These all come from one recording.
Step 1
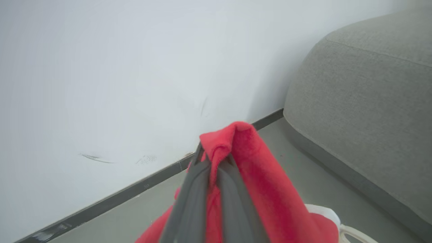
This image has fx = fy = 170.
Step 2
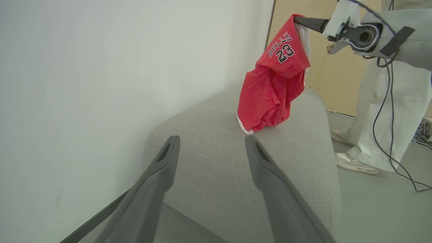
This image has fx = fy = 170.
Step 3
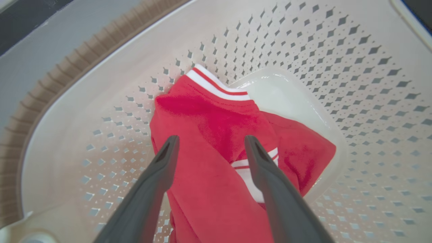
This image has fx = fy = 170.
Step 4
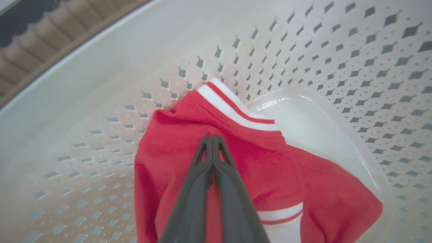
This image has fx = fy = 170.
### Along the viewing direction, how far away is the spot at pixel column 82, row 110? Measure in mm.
Approximately 83 millimeters.

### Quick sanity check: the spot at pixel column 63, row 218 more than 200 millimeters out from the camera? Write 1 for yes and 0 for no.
0

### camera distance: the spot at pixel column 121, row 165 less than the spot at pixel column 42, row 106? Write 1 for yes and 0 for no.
0

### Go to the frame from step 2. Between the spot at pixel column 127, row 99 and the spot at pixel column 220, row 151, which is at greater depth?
The spot at pixel column 127, row 99 is further away.

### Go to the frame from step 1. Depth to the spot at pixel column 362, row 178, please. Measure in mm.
326 millimeters from the camera.

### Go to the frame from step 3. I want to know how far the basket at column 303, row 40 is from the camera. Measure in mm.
169 millimeters.

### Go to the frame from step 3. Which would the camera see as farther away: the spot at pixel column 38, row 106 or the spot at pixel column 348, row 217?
Looks like the spot at pixel column 348, row 217.

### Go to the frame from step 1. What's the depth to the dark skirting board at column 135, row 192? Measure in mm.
About 420 millimeters.

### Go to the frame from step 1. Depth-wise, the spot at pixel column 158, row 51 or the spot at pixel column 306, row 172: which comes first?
The spot at pixel column 158, row 51, I think.

